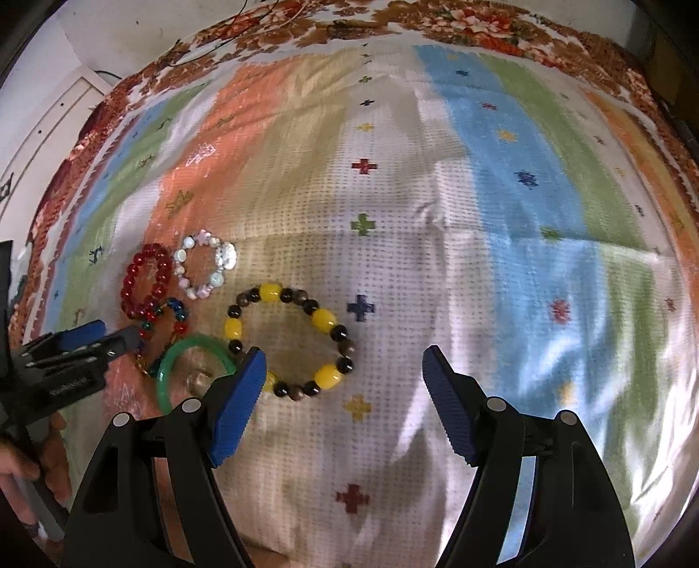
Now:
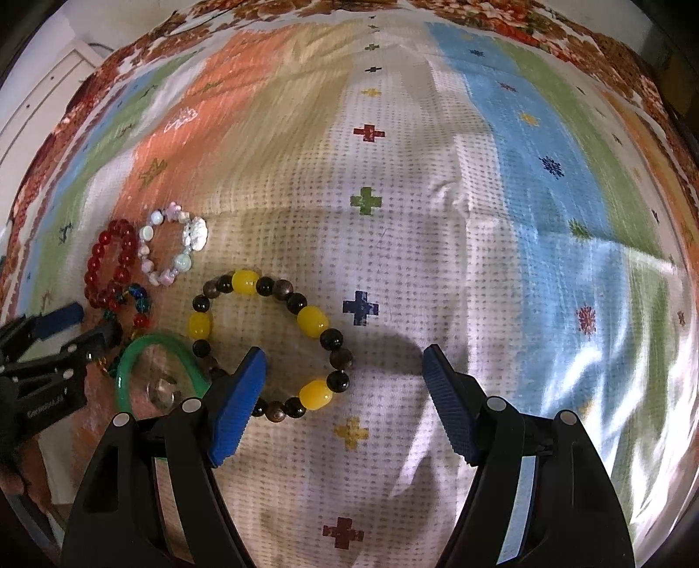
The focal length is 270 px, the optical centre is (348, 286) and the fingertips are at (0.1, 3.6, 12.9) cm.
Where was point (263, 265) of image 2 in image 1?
[284, 279]
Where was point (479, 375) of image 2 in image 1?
[462, 360]
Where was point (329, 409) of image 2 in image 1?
[339, 388]
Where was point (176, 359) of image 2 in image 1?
[213, 357]
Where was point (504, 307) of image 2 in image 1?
[480, 303]
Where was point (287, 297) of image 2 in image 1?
[303, 303]
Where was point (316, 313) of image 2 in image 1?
[326, 314]
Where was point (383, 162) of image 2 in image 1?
[375, 192]
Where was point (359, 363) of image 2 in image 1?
[361, 350]
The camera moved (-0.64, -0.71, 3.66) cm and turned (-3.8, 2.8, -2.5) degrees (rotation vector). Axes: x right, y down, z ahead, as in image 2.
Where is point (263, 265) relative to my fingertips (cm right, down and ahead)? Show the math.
Match in image 1: (284, 279)
Lens distortion: small
Without the rotation = (284, 279) rotated by (3.8, -2.8, 2.5) degrees = (270, 258)
Shift in x = 270 - 263 = 7 px, too small to triangulate
Estimated depth ~ 13.5 cm
Right of the camera ~ -4.4 cm
Down from the camera ~ -1.1 cm
Offset = (right, down, depth) - fingertips = (-4.4, -1.1, 13.5) - (0.1, 3.6, 12.9) = (-4.5, -4.7, 0.6) cm
Would closing now pinch that exact spot? no
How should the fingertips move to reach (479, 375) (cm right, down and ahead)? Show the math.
Match in image 1: (462, 360)
Lens distortion: too large to triangulate
Estimated depth ~ 11.1 cm
Right of the camera ~ 6.2 cm
Down from the camera ~ 4.2 cm
Offset = (right, down, depth) - fingertips = (6.2, 4.2, 11.1) - (0.1, 3.6, 12.9) = (6.1, 0.6, -1.8) cm
Would closing now pinch that exact spot? no
